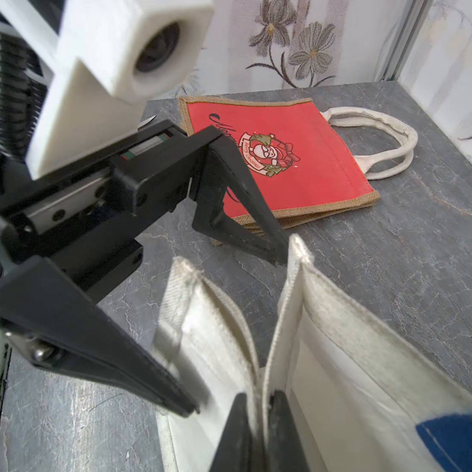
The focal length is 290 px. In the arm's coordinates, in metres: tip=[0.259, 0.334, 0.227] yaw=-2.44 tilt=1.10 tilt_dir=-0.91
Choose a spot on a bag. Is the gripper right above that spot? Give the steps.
Bag: pixel (310, 177)
Going straight down, the gripper lands at: (257, 414)
Error right in the image ≈ 0.097 m
Error up in the image ≈ 0.328 m
Image right, in the arm's axes = (cos(yaw), sin(yaw)) = (cos(-2.44), sin(-2.44)) = (-0.764, -0.645)
Image up, in the arm's axes = (-sin(yaw), cos(yaw)) = (0.645, -0.764)
Move = error right × image right + error up × image up = 0.097 × (-0.764, -0.645) + 0.328 × (0.645, -0.764) = (0.137, -0.313) m
Goal = tip + move = (0.259, 0.334) + (0.137, -0.313) = (0.396, 0.021) m
Length of the move = √(0.137² + (-0.313)²) = 0.342 m
Lined up (within 0.02 m)? 0.342 ≥ 0.02, so no
